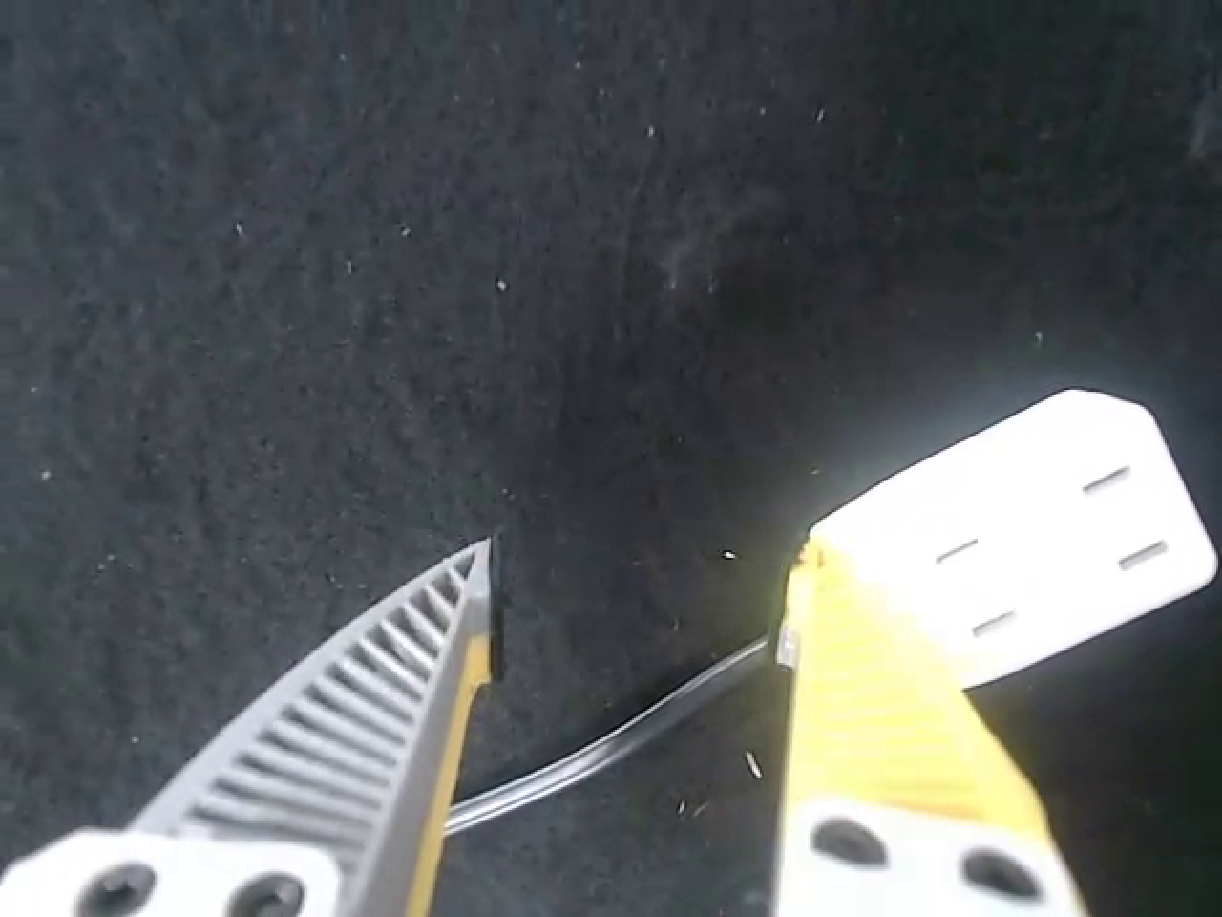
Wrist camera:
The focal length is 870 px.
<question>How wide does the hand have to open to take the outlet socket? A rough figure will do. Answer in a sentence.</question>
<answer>The outlet socket is roughly 4 cm across.</answer>
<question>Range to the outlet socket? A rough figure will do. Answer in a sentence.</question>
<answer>The outlet socket is at a depth of 12 cm.</answer>
